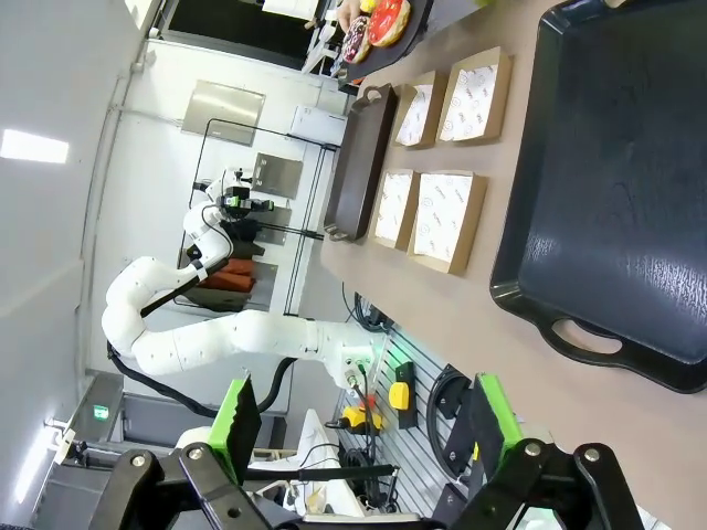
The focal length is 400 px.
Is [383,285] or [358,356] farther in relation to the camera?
[358,356]

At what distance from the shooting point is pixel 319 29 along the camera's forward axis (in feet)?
9.399

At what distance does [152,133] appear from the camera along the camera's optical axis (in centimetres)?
347.0

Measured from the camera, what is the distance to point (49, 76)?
1.766 m

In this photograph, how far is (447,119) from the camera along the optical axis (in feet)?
1.990

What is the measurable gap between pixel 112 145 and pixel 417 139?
3.779 m

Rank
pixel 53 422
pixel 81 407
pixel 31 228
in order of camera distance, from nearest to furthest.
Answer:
pixel 31 228 < pixel 53 422 < pixel 81 407

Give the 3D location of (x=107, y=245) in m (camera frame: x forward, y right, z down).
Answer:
(3.541, -2.514, -0.296)

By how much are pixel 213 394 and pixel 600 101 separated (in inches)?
182.79

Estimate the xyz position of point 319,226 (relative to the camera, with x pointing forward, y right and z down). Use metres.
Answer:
(4.283, -0.376, -0.515)

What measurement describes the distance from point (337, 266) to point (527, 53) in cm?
71.9

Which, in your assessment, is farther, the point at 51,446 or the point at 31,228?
the point at 51,446

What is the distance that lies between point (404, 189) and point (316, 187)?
3592 millimetres

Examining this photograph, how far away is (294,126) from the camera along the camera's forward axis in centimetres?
393.9

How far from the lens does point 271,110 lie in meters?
3.833

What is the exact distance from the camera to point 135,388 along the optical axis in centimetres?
390.2

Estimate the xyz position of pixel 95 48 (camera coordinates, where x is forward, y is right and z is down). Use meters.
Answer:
(2.259, -1.990, -1.741)

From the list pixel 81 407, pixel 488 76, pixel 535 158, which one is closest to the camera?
pixel 535 158

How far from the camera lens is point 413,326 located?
0.656 metres

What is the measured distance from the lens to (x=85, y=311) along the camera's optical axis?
3444 mm

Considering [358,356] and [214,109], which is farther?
[214,109]

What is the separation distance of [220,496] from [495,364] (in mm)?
434

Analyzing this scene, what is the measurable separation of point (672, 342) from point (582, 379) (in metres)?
0.104
